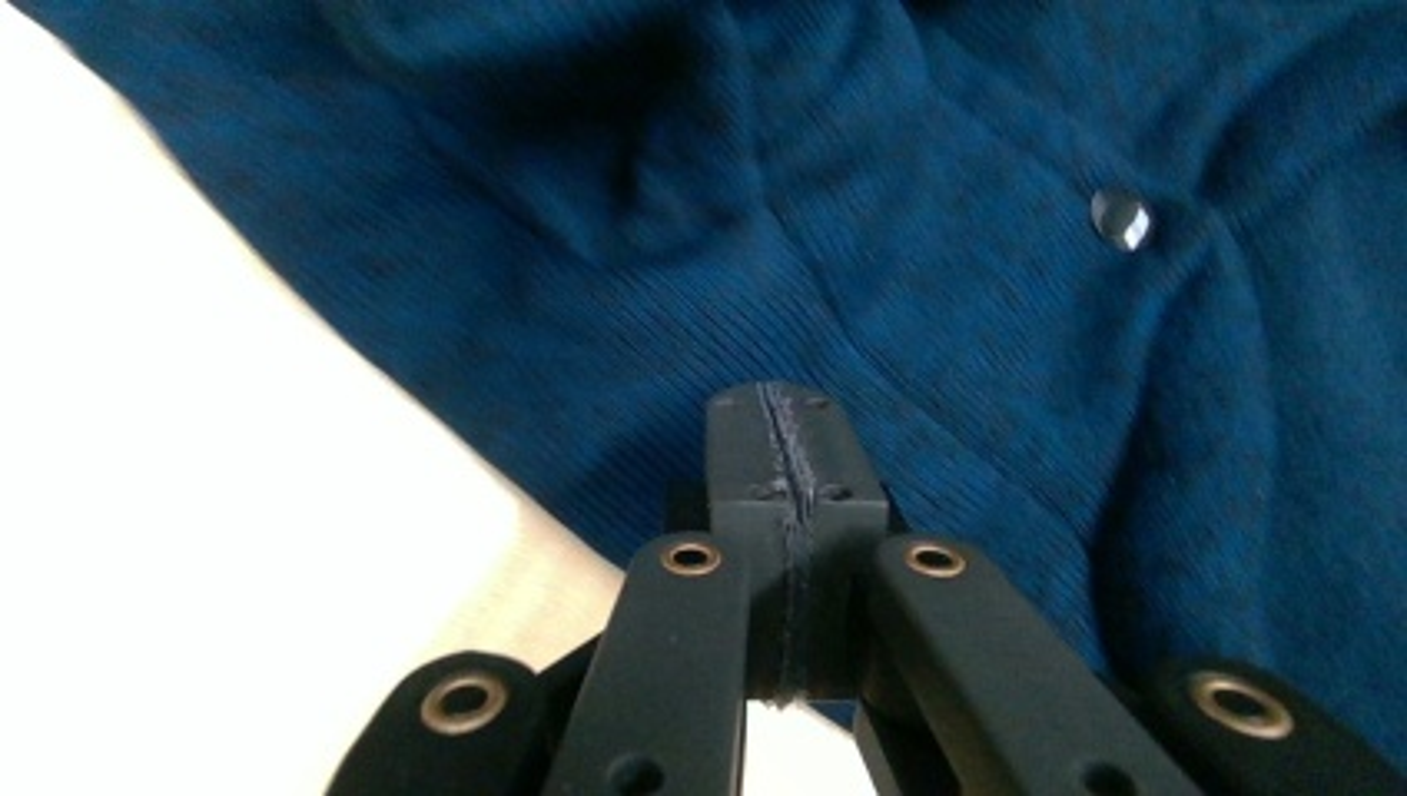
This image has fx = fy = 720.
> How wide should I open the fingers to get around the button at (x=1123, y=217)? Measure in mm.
Probably around 15 mm.
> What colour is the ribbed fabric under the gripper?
Dark blue
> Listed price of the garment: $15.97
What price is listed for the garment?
$15.97
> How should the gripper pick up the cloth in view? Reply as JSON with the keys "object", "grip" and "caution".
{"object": "cloth", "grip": "pinch a raised fold gently between the fingertips", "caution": "lift slowly so the knit does not snag or stretch"}
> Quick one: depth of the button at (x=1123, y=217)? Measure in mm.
165 mm from the camera.
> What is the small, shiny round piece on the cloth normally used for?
Fastening a garment
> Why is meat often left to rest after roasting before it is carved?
Resting helps the meat hold on to its juices when it is cut.
